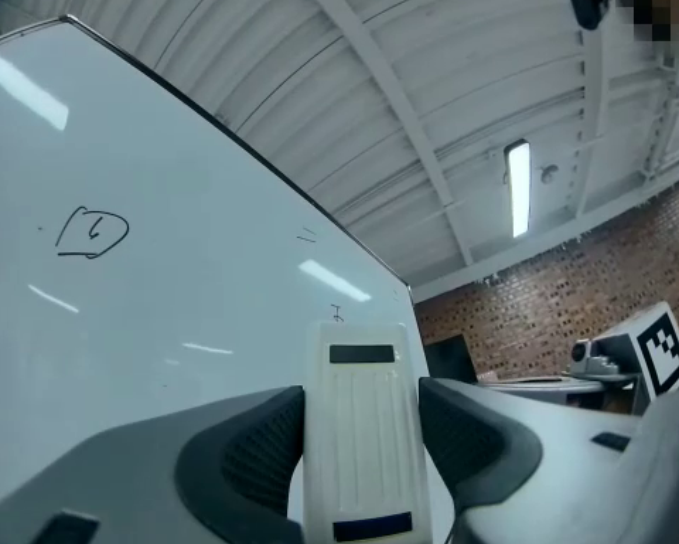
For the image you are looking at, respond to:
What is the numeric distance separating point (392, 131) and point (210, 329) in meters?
1.679

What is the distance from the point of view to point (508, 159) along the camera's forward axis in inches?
43.71

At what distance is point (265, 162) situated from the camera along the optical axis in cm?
38.7

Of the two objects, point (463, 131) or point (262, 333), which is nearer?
point (262, 333)

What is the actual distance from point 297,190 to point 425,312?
275.7cm

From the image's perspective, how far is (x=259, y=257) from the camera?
291 millimetres

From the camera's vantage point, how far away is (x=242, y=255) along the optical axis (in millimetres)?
268

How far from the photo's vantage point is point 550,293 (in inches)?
72.07

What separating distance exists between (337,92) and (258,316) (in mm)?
1501

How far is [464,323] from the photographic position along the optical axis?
238.8 cm

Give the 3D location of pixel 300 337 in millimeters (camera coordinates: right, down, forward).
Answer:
(-55, 91, 288)

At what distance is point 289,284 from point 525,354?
2810mm

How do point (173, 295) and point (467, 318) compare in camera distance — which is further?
point (467, 318)

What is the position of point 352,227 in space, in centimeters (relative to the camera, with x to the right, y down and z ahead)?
(13.5, -46.1, 217.6)

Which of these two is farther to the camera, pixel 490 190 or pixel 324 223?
pixel 490 190

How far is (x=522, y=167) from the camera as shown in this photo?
1.142 m

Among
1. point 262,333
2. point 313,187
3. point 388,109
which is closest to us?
point 262,333

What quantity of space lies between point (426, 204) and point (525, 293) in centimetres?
167.5

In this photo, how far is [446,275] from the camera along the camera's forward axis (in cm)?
277.5

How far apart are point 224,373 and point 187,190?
0.216 m

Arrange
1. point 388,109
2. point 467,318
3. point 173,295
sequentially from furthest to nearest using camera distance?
point 467,318 → point 388,109 → point 173,295

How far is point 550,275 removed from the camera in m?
1.889

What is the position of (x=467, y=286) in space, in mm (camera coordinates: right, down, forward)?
(1694, 185, 2531)
